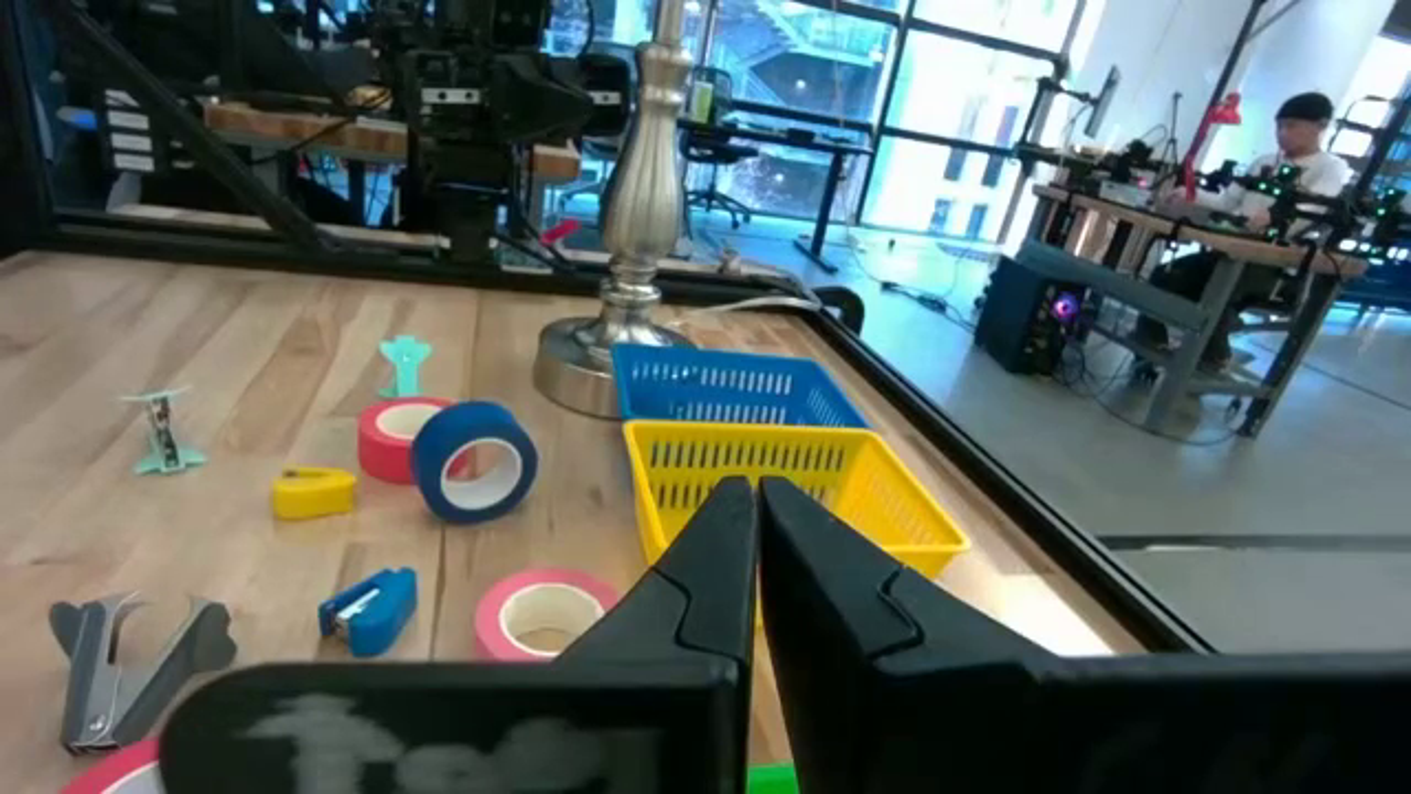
estimated depth of the yellow tray: 42.7 cm
farther from lens, the pink tape roll at pixel (556, 598) or the red tape roll at pixel (389, 422): The red tape roll
the blue tape roll at pixel (477, 426) grip opening: 5.9 cm
